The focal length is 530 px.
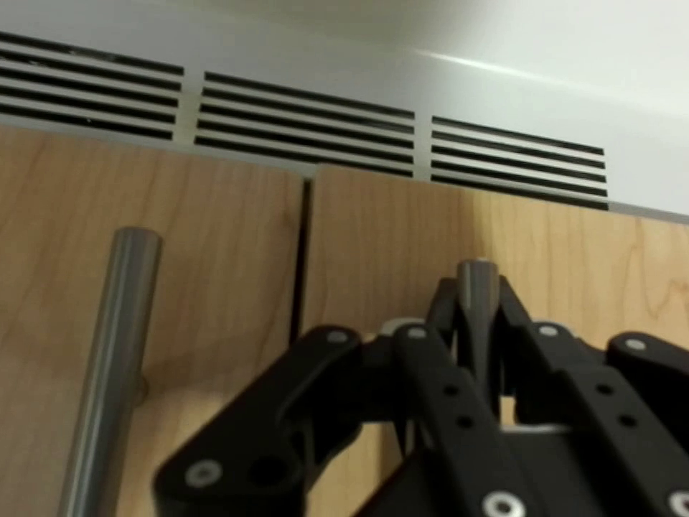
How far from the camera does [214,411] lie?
0.527 feet

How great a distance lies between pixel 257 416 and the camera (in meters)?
0.097

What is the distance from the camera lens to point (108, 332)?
0.131 m

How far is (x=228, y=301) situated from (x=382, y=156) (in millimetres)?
83

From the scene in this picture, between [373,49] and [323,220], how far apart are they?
3.23 inches

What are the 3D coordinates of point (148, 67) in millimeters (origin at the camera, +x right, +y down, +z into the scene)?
(-71, -70, 196)

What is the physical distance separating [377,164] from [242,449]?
0.138 metres

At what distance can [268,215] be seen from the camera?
18.1cm

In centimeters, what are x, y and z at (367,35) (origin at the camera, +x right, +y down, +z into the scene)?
(0.9, -9.1, 21.4)

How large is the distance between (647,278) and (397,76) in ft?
0.430

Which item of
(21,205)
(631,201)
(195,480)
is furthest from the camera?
(631,201)

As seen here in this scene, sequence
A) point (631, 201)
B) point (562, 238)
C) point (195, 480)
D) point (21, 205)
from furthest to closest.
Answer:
point (631, 201) > point (562, 238) > point (21, 205) > point (195, 480)

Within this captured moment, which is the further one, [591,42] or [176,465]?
[591,42]

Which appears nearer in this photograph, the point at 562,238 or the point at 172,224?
the point at 172,224

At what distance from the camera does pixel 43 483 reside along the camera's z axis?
145 mm

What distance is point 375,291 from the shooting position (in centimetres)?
18.2

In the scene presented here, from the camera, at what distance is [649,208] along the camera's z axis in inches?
8.97

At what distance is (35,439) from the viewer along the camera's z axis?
0.485ft

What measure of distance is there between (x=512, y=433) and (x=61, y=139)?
15.9 cm

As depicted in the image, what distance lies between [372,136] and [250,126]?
4.7 cm

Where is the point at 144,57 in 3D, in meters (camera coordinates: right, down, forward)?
(-0.073, -0.073, 0.197)

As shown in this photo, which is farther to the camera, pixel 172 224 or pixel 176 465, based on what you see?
pixel 172 224

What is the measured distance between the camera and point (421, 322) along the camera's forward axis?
130mm
